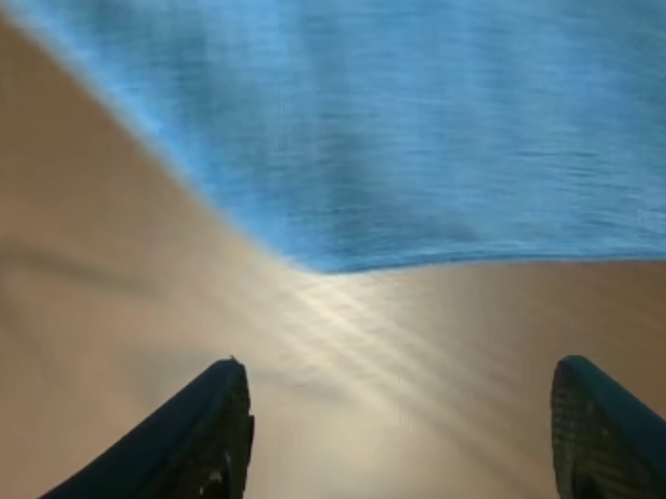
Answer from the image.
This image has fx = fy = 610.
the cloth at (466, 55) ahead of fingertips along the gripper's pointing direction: 10.9 centimeters
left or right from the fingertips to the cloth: Right
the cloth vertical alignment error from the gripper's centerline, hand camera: 3.0 centimeters up
